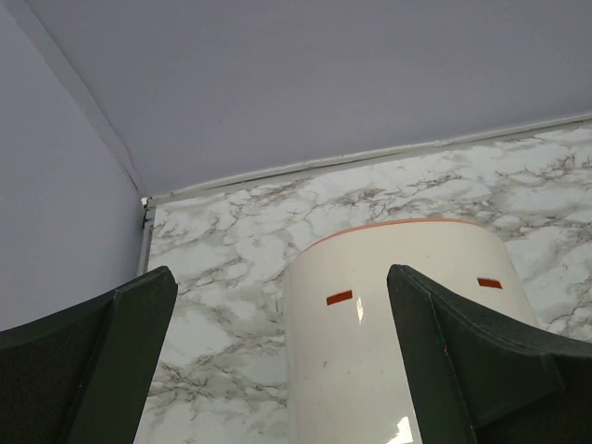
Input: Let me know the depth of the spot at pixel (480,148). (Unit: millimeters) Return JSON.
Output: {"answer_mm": 705}
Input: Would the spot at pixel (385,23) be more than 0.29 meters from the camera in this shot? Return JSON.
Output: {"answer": true}
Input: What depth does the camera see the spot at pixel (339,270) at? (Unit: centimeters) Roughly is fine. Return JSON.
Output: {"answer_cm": 29}
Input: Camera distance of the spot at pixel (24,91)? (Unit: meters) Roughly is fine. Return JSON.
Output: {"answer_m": 0.46}
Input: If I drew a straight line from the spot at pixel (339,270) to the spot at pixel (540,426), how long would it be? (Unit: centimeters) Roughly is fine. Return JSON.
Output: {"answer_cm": 23}
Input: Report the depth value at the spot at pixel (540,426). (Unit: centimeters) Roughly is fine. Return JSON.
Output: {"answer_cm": 6}
